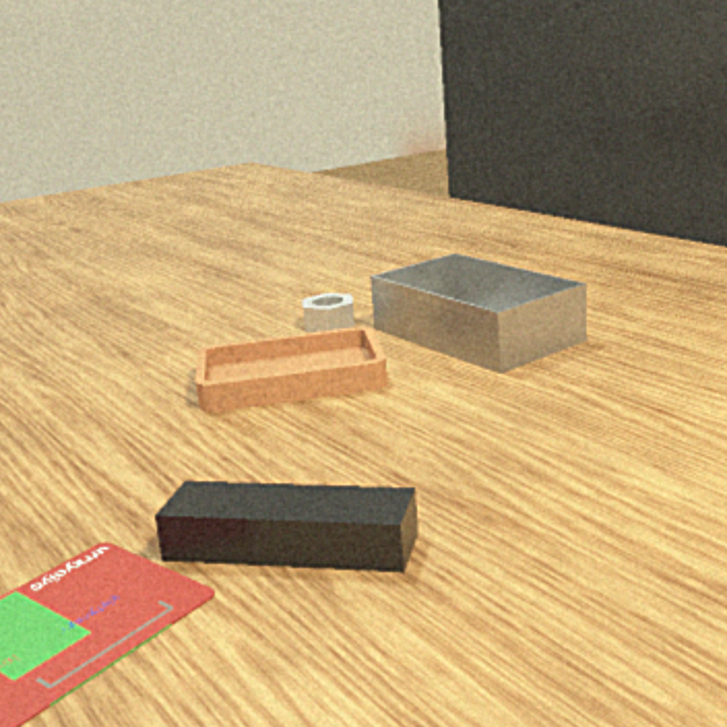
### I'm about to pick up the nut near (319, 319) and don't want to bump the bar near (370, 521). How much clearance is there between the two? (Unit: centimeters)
18.5

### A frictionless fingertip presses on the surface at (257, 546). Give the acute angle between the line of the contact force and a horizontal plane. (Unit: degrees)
0

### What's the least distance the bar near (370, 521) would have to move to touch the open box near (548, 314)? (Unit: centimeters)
13.4

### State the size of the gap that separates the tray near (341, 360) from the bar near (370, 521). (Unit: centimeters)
9.2

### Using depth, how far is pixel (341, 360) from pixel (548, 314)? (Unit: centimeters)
9.7

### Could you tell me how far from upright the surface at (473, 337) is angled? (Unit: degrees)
0

